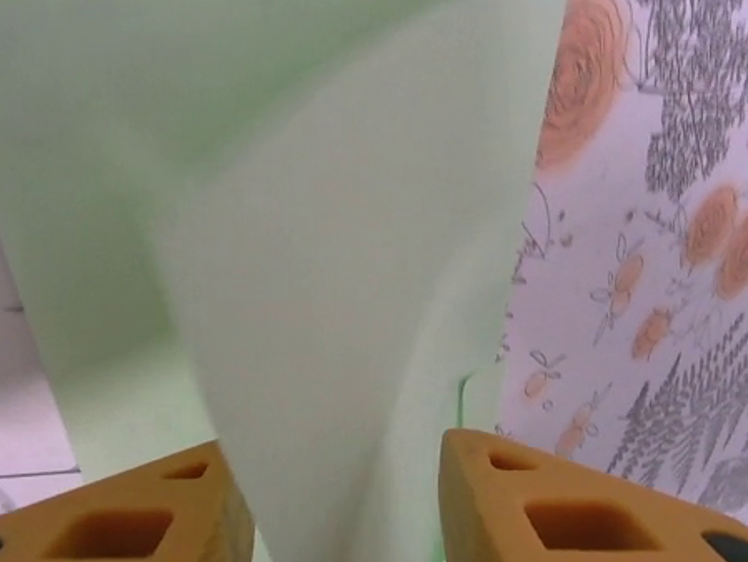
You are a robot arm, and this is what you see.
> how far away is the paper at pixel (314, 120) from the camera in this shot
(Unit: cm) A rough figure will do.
Depth: 10cm.
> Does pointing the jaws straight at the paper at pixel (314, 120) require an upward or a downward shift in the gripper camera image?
It has to go up to point at the paper at pixel (314, 120).
